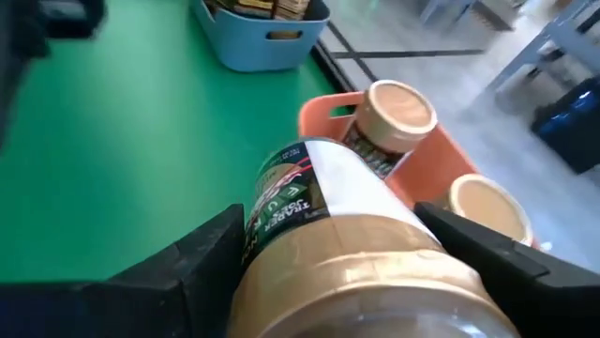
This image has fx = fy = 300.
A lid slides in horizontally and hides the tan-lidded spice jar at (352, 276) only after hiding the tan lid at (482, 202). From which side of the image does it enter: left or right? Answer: right
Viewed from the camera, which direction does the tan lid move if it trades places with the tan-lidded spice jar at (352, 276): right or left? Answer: left
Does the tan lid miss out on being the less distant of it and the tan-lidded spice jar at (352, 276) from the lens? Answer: yes
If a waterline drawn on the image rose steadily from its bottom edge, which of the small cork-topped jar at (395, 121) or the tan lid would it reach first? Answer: the tan lid
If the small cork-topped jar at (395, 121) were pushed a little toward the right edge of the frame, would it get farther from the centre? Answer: yes
